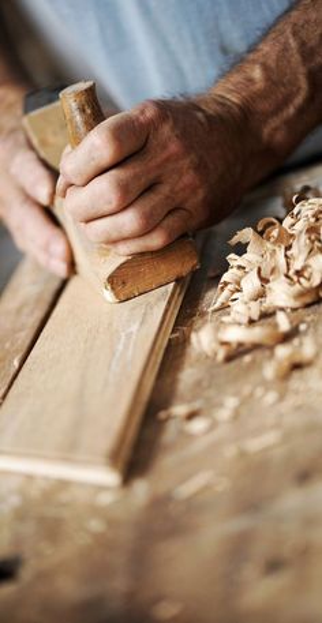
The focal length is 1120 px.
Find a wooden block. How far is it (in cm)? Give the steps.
Pixel: (92, 254)
Opposite edges: (51, 104), (143, 292)
Size in the image = √((143 - 51)² + (292 - 104)²) = 209 px
Actual size ≈ 14.0 cm
Depth = focal length × actual size / size in the image = 1120 × 14.0 / 209 = 75.0 cm
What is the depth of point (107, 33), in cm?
94.1
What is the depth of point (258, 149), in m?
0.84
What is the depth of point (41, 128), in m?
0.82
